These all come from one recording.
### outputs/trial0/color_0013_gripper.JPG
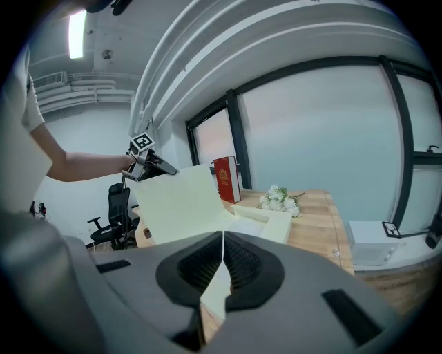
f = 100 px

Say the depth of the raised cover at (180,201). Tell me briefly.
35.8 centimetres from the camera.

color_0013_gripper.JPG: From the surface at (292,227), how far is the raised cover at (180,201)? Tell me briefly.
Looks like 39.9 centimetres.

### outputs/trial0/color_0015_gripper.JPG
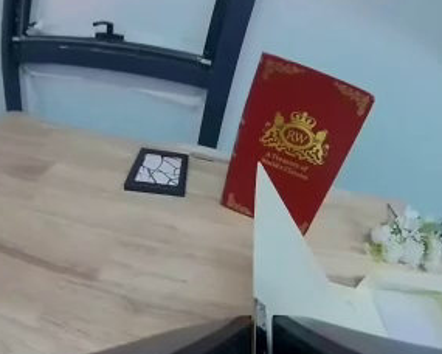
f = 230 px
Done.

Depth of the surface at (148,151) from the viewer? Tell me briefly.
Close to 54.4 centimetres.

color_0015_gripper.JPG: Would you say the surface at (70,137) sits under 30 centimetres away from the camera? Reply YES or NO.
NO

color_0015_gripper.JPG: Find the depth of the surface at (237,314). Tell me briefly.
26.0 centimetres or so.

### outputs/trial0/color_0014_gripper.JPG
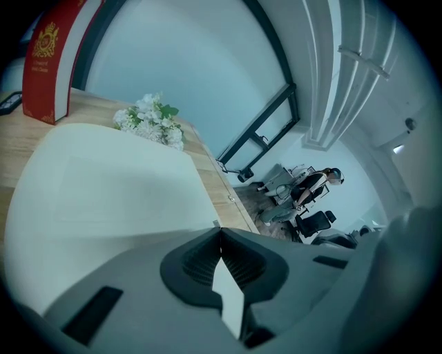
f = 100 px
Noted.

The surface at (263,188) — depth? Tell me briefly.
Close to 271.9 centimetres.

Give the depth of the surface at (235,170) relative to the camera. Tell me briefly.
About 216.2 centimetres.

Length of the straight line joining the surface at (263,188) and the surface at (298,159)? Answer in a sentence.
The distance is about 119.8 centimetres.

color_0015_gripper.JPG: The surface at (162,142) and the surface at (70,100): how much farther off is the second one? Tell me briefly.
By about 31.8 centimetres.

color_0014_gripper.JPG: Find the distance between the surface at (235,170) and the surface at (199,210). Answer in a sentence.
They're about 206.4 centimetres apart.

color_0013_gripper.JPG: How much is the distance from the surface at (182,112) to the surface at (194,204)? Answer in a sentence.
That's roughly 142.2 centimetres.

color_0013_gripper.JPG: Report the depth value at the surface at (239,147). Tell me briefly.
Estimated at 108.7 centimetres.

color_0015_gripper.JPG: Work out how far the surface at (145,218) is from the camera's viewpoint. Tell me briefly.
37.6 centimetres.

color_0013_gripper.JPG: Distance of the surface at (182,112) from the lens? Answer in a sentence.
Its depth is about 125.7 centimetres.

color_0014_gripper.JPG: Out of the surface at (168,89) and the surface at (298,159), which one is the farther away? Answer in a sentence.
The surface at (298,159) lies farther out.

